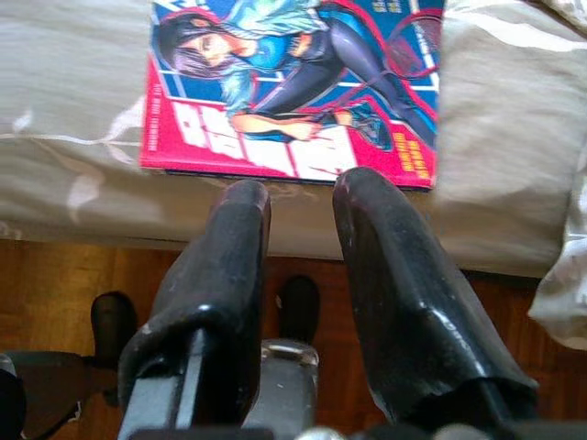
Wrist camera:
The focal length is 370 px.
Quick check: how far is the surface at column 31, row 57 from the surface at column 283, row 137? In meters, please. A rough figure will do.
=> 0.19 meters
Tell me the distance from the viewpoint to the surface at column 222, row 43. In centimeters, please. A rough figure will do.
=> 26 centimeters
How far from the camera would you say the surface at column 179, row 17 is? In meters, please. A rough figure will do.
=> 0.26 meters
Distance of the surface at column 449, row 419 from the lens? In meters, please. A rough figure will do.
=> 0.07 meters
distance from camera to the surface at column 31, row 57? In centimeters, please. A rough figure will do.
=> 27 centimeters
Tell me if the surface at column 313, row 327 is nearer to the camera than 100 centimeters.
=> Yes
